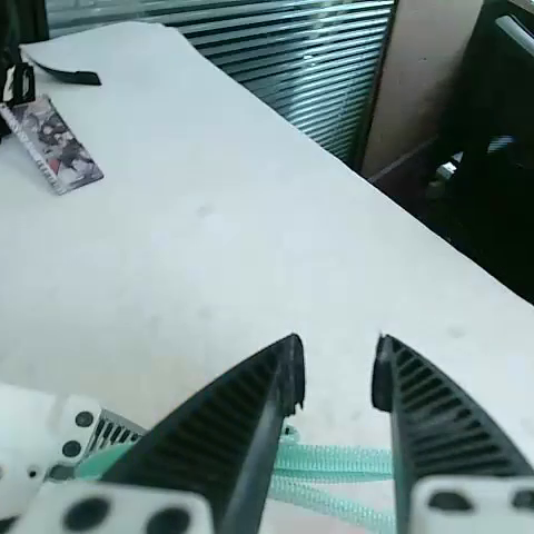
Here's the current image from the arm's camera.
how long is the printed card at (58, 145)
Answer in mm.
I'd guess 96 millimetres.
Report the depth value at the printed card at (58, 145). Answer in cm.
Looks like 50.0 centimetres.
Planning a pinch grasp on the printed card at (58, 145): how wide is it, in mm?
roughly 49 millimetres
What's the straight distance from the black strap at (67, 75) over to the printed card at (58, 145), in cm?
Looks like 16.0 centimetres.
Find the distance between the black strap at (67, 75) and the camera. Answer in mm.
It's about 605 millimetres away.
